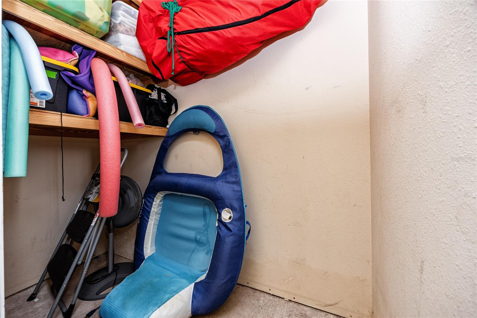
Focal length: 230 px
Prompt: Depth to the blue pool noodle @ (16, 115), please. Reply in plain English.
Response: Along the camera's viewing axis, the blue pool noodle @ (16, 115) is 79.2 cm out.

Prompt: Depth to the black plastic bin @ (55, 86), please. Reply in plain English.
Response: Along the camera's viewing axis, the black plastic bin @ (55, 86) is 99.0 cm out.

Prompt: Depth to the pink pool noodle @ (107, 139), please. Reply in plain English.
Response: Along the camera's viewing axis, the pink pool noodle @ (107, 139) is 98.8 cm out.

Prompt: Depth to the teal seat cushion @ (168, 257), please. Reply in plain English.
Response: Along the camera's viewing axis, the teal seat cushion @ (168, 257) is 119.0 cm out.

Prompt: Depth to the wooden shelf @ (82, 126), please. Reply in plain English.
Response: Along the camera's viewing axis, the wooden shelf @ (82, 126) is 104.7 cm out.

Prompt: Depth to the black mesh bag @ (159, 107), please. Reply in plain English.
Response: Along the camera's viewing axis, the black mesh bag @ (159, 107) is 136.9 cm out.

